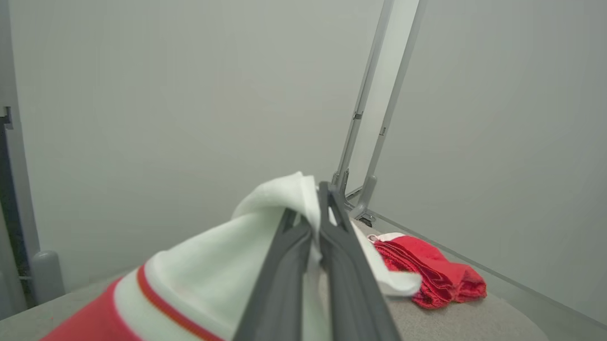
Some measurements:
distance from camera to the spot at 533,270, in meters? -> 0.801
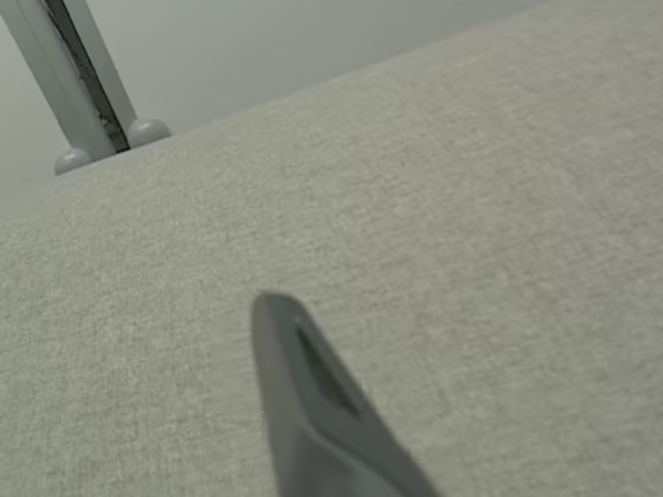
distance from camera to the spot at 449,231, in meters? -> 0.260
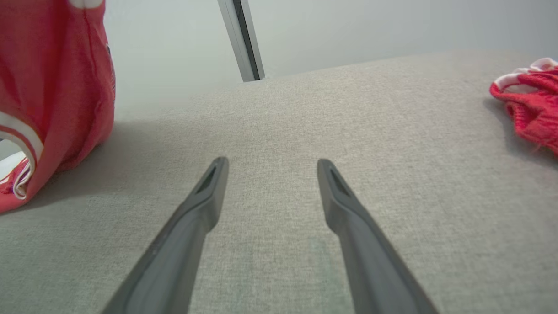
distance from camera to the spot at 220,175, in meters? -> 0.092
